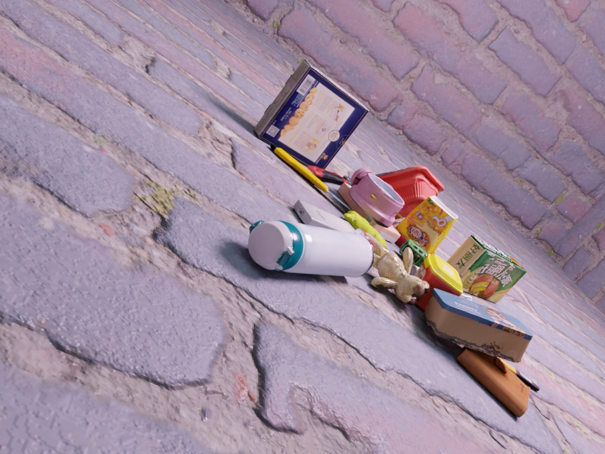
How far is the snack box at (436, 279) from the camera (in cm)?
102.8
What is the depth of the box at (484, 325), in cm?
95.4
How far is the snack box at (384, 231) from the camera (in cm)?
125.4
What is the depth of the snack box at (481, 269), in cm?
137.9
